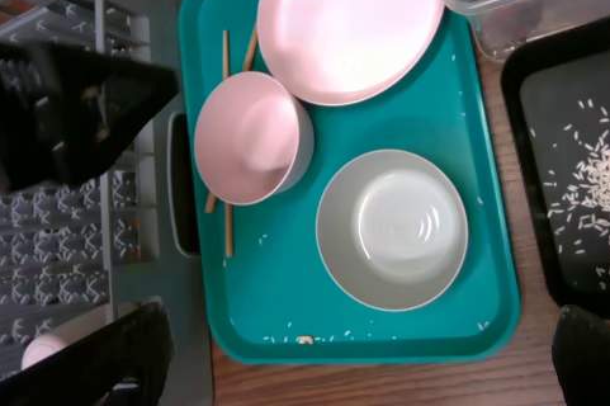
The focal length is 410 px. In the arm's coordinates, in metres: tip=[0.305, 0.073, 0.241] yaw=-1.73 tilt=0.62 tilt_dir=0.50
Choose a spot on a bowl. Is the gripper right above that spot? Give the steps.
Bowl: pixel (391, 217)
Going straight down, the gripper lands at: (488, 236)
Gap right in the picture ~ -0.079 m
Gap up in the picture ~ 0.013 m
Picture right, in the arm's axes = (cos(yaw), sin(yaw)) = (cos(-1.73), sin(-1.73)) = (-0.159, -0.987)
Picture up, in the arm's axes = (-sin(yaw), cos(yaw)) = (0.987, -0.159)
Move = gap right * picture right + gap up * picture up = -0.079 * (-0.159, -0.987) + 0.013 * (0.987, -0.159) = (0.025, 0.076) m
New position = tip + move = (0.305, 0.073) + (0.025, 0.076) = (0.330, 0.149) m
Length of the move = sqrt(0.025**2 + 0.076**2) = 0.080 m
Lined up (within 0.02 m)? 0.080 >= 0.02, so no
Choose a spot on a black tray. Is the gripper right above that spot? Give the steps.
Black tray: pixel (562, 65)
Going straight down, the gripper lands at: (488, 236)
Gap right in the picture ~ 0.054 m
Gap up in the picture ~ 0.128 m
Picture right, in the arm's axes = (cos(yaw), sin(yaw)) = (cos(-1.73), sin(-1.73)) = (-0.159, -0.987)
Picture up, in the arm's axes = (-sin(yaw), cos(yaw)) = (0.987, -0.159)
Move = gap right * picture right + gap up * picture up = 0.054 * (-0.159, -0.987) + 0.128 * (0.987, -0.159) = (0.118, -0.074) m
New position = tip + move = (0.305, 0.073) + (0.118, -0.074) = (0.423, -0.001) m
Length of the move = sqrt(0.118**2 + (-0.074)**2) = 0.139 m
Lined up (within 0.02 m)? 0.139 >= 0.02, so no
